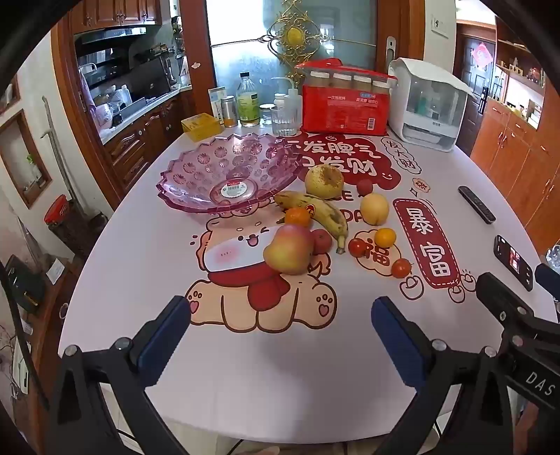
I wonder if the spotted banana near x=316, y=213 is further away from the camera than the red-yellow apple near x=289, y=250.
yes
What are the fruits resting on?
A white table with a printed design
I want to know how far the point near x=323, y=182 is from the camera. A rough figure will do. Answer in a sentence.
It's roughly 35 cm from the lens.
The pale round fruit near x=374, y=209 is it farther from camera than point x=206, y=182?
no
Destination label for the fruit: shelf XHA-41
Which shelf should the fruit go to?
Shelf XHA-41
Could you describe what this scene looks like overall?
A white table with a printed brown and red design holds assorted fruit, a large pink bowl, and some bottles and containers toward the back. Black gripper fingers reach in from the edges of the view. Behind the table are wooden cabinets and a kitchen area seen through an opening.
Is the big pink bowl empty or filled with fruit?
The pink bowl has no fruit in it.
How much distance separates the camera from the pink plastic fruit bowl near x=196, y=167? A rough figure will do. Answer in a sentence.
The camera is 43 cm from the pink plastic fruit bowl near x=196, y=167.
